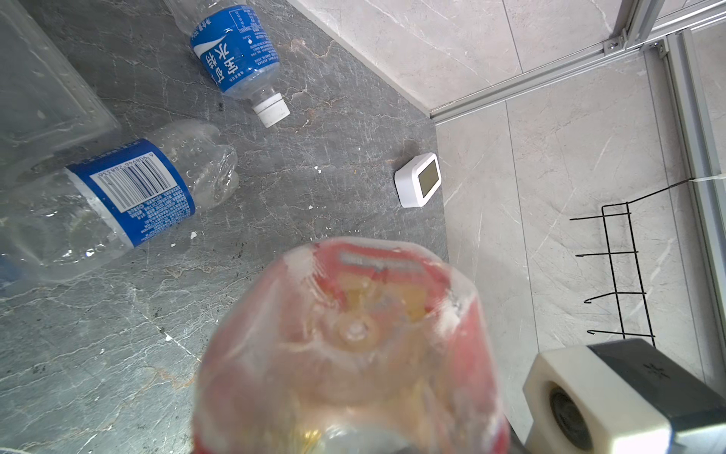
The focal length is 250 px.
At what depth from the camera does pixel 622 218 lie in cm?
53.6

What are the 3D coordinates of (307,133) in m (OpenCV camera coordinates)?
(-0.075, -0.103, 0.342)

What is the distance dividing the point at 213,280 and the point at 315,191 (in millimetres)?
157

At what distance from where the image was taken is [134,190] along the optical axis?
0.152 m

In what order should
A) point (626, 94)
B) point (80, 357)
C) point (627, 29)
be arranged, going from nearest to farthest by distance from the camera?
point (80, 357) < point (627, 29) < point (626, 94)

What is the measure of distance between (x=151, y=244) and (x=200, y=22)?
0.562ft

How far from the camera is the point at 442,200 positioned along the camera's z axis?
0.714m

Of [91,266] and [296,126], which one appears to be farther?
[296,126]

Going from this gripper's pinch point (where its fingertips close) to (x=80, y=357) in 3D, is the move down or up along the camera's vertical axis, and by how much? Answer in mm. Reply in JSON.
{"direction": "down", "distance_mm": 36}

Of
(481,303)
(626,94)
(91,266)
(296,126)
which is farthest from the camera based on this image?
(481,303)

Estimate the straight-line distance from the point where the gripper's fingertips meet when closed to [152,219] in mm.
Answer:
157

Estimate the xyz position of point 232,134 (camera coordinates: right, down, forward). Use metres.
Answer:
(-0.134, -0.077, 0.261)

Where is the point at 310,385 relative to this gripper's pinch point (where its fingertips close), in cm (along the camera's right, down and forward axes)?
(-2.0, 1.1, 0.4)

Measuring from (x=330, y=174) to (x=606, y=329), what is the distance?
2.190 feet

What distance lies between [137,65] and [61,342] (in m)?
0.195

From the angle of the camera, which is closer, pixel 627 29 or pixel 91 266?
pixel 91 266

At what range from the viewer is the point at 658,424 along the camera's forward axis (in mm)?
73

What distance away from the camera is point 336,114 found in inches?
15.56

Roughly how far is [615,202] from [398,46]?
1.813ft

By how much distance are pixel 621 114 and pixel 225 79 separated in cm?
74.9

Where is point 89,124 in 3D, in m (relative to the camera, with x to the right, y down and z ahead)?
(-0.151, -0.047, 0.140)

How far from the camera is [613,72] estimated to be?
1.797 ft

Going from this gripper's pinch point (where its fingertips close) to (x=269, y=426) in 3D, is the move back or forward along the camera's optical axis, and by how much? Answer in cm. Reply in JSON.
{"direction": "back", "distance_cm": 3.4}

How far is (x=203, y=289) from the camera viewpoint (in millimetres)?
225

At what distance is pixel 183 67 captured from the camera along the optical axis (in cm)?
23.2

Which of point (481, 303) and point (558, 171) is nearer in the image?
point (558, 171)

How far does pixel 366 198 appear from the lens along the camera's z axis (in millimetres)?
433
